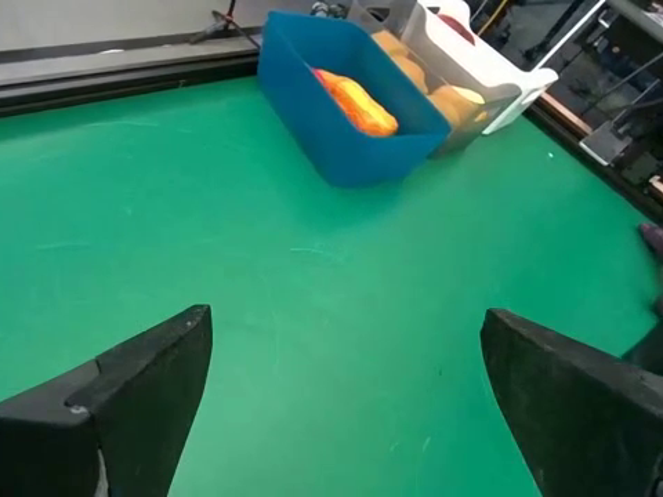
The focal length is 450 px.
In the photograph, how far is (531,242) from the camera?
502 mm

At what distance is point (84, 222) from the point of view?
282 mm

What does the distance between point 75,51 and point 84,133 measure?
4.28 inches

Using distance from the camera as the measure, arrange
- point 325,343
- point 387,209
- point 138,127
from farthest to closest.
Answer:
point 387,209, point 138,127, point 325,343

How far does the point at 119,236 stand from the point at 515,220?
1.364 feet

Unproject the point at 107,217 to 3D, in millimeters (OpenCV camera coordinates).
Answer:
(-152, -21, 291)

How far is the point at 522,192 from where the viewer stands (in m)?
0.568

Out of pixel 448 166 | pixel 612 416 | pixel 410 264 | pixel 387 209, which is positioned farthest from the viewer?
pixel 448 166

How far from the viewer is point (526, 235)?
50.8 centimetres

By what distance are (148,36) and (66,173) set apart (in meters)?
0.211

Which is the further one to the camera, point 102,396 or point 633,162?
point 633,162

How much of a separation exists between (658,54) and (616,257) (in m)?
0.553

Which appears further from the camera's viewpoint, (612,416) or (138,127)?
(138,127)

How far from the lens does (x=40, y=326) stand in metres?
0.231

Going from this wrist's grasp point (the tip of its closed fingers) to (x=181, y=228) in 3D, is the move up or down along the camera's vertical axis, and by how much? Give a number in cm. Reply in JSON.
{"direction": "up", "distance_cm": 3.5}

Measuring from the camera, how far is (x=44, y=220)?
0.270 m

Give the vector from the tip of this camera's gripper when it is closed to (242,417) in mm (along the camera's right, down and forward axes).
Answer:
(-52, 76, 141)

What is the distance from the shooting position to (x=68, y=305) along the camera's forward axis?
24.4 cm

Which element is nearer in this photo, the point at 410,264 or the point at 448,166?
the point at 410,264

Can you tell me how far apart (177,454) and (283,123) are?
0.389 m

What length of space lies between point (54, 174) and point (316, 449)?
0.822 ft

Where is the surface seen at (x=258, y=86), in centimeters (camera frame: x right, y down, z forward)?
(-7.6, -16.9, 46.2)

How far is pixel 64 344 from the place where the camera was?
23.1cm

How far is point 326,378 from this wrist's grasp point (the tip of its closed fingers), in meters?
0.191

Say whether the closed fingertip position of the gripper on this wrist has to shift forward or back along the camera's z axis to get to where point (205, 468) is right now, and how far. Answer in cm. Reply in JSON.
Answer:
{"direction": "forward", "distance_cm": 11.6}

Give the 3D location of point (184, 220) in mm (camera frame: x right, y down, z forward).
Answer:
(-107, -21, 318)

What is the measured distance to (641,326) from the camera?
494 millimetres
